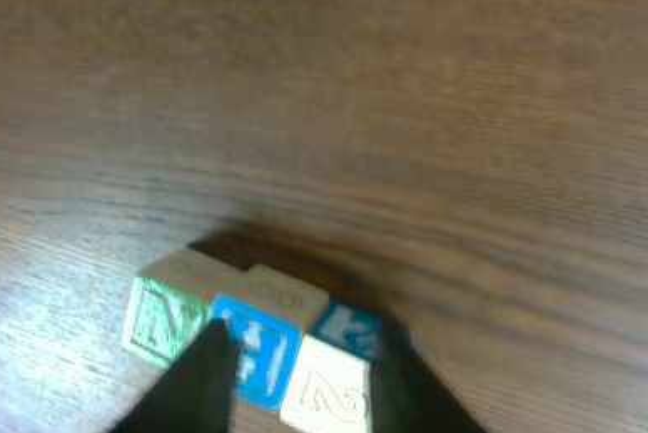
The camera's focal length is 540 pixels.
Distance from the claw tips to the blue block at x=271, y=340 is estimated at 7cm.
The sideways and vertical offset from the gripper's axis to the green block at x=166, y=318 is 4cm left and 5cm down.
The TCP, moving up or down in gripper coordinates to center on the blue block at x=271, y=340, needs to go 5cm down.
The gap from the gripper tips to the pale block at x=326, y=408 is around 8cm.
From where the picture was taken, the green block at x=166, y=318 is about 18cm away.
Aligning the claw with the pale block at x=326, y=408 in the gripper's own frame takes 1cm right and 7cm down.
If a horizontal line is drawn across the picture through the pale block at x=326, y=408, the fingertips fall above it.
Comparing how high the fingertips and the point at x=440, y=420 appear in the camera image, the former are higher.
